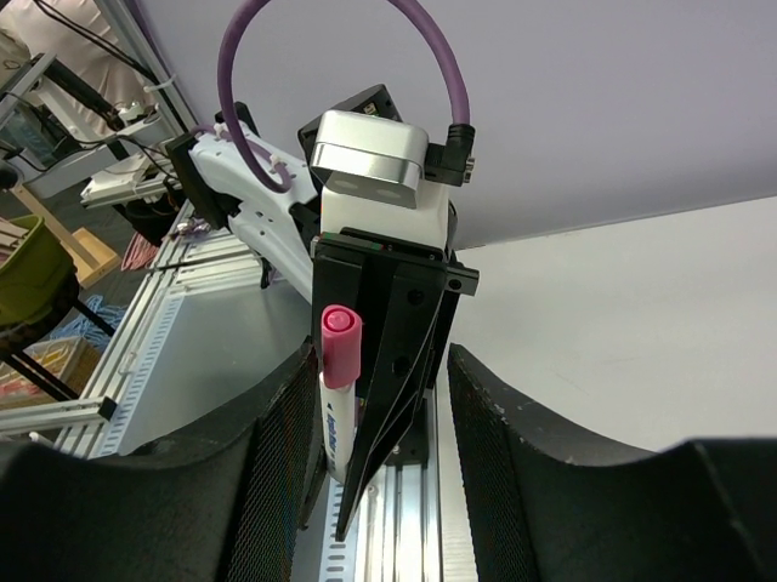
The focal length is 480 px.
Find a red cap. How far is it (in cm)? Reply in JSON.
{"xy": [341, 324], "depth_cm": 14.0}
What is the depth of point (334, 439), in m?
0.187
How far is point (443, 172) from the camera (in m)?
0.184
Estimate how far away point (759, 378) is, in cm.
51.0
